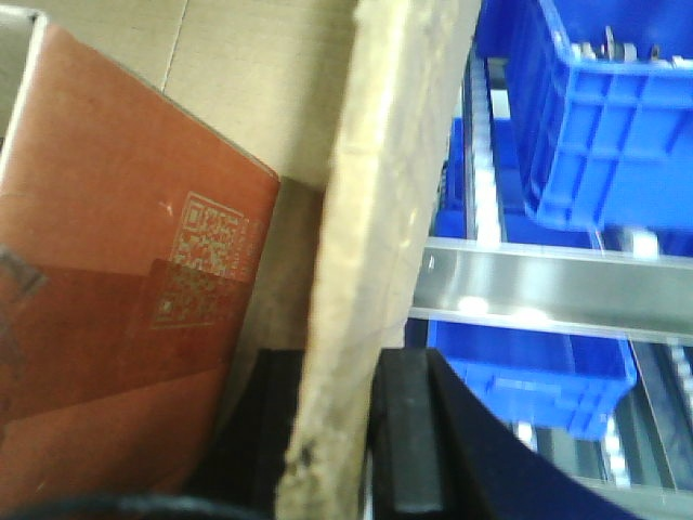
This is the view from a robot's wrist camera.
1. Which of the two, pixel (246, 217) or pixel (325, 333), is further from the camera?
pixel (246, 217)
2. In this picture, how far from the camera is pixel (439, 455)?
3.4 in
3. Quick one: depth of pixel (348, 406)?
3.4 in
